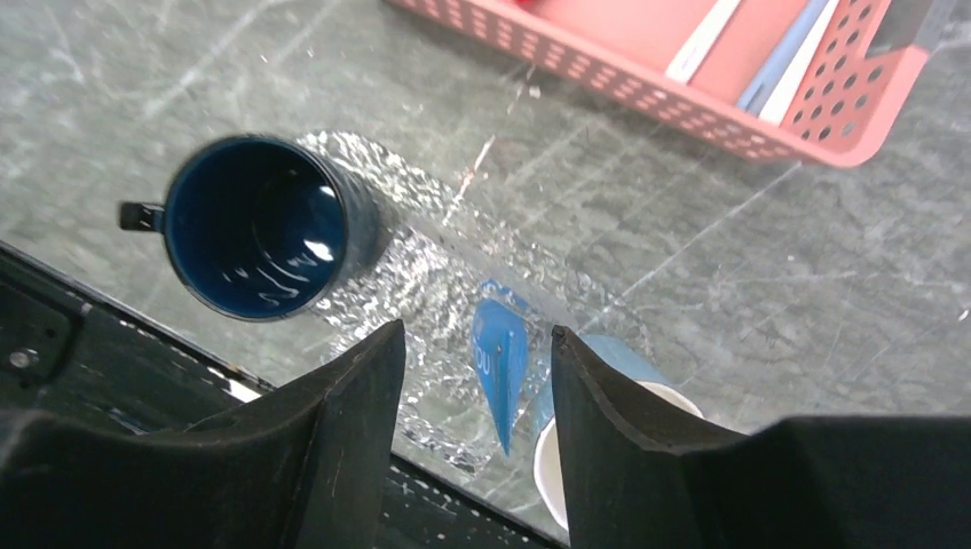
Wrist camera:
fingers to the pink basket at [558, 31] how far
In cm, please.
15.9 centimeters.
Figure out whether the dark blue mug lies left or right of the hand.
Left.
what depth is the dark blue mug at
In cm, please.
30.6 centimeters.
